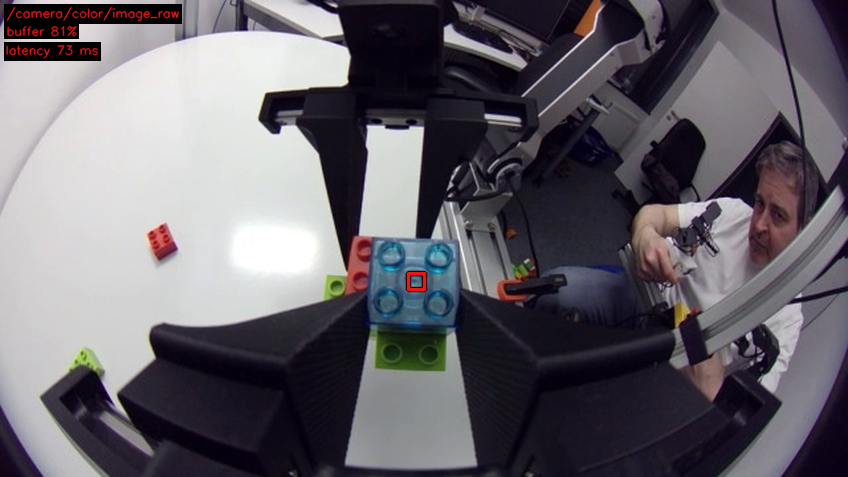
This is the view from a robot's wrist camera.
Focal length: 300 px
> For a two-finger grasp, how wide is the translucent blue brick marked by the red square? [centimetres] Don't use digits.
Three centimetres.
